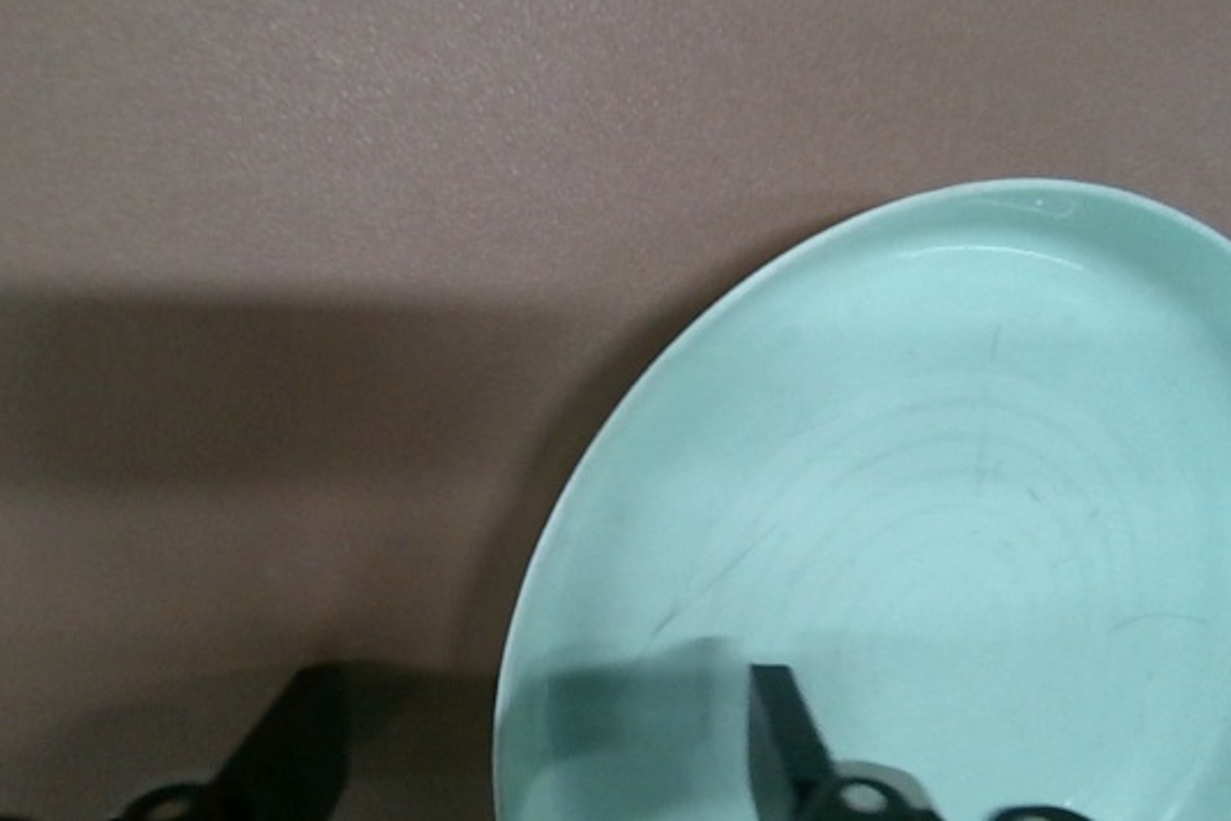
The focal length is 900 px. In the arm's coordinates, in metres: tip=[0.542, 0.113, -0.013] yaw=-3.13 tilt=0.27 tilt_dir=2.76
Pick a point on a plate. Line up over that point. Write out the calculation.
Plate: at (978, 469)
Spot straight below the gripper: (543, 703)
Error right in the image ≈ 0.082 m
Error up in the image ≈ 0.040 m
Image right, in the arm's axes = (cos(yaw), sin(yaw)) = (cos(-3.13), sin(-3.13)) = (-1.000, -0.012)
Image up, in the arm's axes = (-sin(yaw), cos(yaw)) = (0.012, -1.000)
Move = error right × image right + error up × image up = 0.082 × (-1.000, -0.012) + 0.040 × (0.012, -1.000) = (-0.082, -0.041) m
New position = tip + move = (0.542, 0.113) + (-0.082, -0.041) = (0.460, 0.072) m
Distance to move = √((-0.082)² + (-0.041)²) = 0.092 m
Already lined up (within 0.02 m)? 0.092 ≥ 0.02, so no
